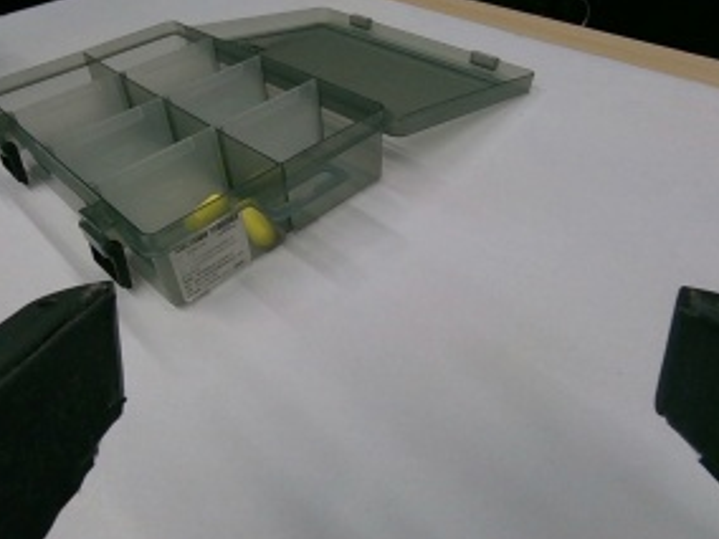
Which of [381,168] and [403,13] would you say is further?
[403,13]

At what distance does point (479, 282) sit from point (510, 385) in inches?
2.04

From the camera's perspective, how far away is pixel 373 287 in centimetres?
23.2

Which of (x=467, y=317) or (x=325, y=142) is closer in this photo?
(x=467, y=317)

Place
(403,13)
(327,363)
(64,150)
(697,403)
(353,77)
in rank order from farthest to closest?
1. (403,13)
2. (353,77)
3. (64,150)
4. (327,363)
5. (697,403)

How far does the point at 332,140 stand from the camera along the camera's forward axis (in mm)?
242

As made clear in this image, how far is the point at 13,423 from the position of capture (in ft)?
0.199

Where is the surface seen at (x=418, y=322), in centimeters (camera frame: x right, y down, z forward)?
(2.3, 2.1, 21.7)

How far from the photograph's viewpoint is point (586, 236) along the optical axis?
0.249 meters

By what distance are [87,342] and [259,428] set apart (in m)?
0.119

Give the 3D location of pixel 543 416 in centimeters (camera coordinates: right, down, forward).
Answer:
(6.0, 4.8, 18.5)

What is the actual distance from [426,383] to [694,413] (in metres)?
0.117

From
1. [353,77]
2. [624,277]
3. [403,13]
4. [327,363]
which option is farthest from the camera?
[403,13]

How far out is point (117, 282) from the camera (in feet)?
0.777

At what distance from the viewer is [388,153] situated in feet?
1.005

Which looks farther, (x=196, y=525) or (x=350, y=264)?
(x=350, y=264)

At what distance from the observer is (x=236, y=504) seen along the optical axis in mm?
167

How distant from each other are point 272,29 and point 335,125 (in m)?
0.167

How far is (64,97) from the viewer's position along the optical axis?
286mm

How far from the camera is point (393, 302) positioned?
22.5cm

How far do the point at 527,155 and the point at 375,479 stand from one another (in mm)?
199

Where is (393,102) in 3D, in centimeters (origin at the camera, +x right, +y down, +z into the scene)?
(2.1, -10.4, 34.2)

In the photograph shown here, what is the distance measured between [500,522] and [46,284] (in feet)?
0.679
